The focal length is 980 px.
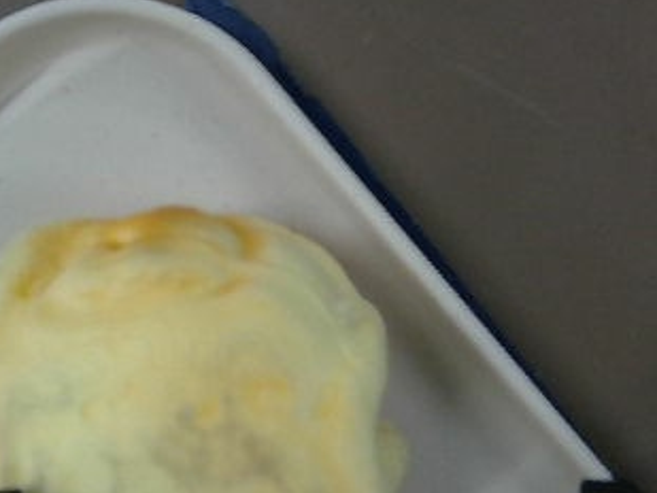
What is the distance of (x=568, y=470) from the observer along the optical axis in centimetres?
18.3

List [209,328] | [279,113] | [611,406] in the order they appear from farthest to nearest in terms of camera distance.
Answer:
[611,406], [279,113], [209,328]

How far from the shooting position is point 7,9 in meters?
0.17

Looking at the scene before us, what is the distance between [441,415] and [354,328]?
0.147 ft

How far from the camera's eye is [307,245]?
0.16 metres

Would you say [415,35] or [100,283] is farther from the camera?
[415,35]

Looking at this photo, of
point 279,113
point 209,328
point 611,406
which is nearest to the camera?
point 209,328

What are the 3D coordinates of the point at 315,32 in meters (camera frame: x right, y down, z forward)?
(-0.002, -0.037, 0.170)

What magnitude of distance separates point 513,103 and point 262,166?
45 mm

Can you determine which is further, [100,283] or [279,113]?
[279,113]

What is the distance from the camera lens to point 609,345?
0.602ft

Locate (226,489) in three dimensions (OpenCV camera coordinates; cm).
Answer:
(-1.4, 3.3, 13.7)

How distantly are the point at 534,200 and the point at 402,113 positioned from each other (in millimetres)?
28

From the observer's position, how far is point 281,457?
13.7 centimetres

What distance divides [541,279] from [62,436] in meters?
0.09

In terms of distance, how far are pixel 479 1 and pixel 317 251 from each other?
53 millimetres

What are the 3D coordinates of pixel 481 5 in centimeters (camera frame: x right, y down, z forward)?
(2.7, -4.2, 17.1)

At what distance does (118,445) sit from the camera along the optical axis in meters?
0.14

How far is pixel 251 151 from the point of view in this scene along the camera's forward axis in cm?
17.0

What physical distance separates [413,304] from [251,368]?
47 millimetres

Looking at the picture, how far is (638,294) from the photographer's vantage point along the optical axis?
0.18m

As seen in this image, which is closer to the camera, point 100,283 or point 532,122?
point 100,283

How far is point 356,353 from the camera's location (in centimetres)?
14.1
